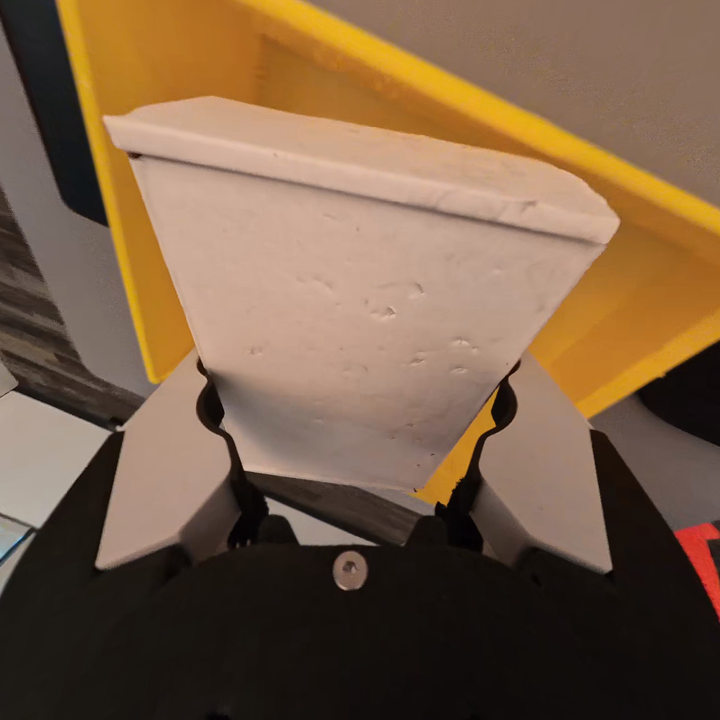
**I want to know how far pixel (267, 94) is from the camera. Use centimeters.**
18 centimeters

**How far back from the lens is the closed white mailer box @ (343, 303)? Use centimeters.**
8 centimeters

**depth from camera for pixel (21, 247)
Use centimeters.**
137 centimeters

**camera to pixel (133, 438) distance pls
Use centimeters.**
8 centimeters

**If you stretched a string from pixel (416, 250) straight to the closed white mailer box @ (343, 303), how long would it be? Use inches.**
1 inch

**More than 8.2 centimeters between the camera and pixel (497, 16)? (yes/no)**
Yes

